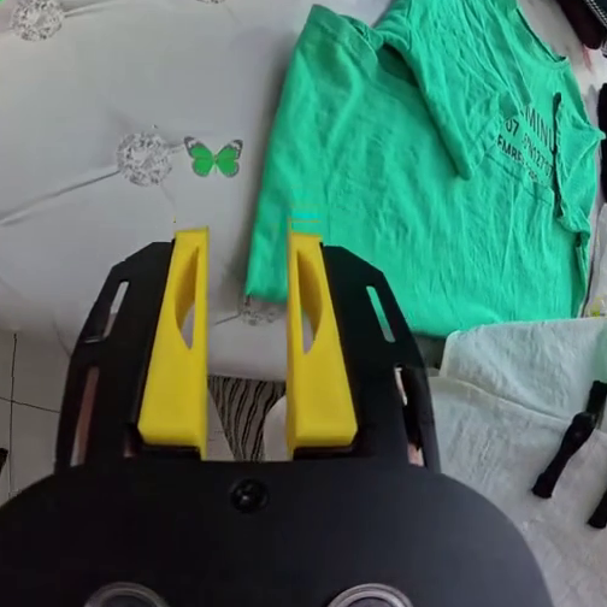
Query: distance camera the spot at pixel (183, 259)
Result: 9.9 centimetres
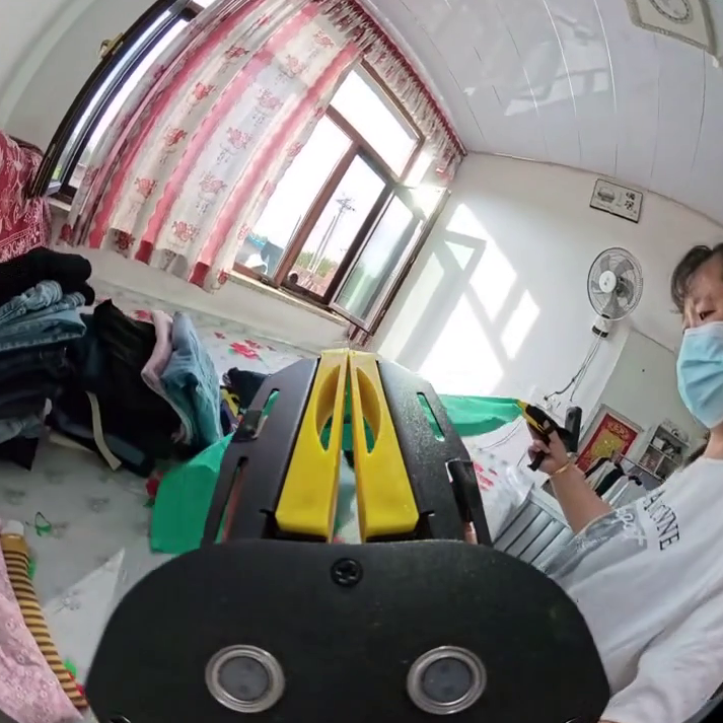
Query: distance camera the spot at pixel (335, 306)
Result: 278.7 centimetres
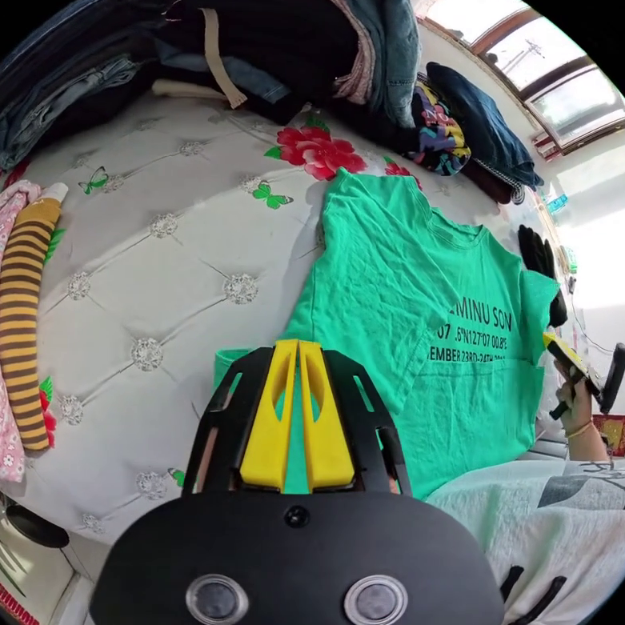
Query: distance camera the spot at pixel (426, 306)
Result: 29.5 centimetres
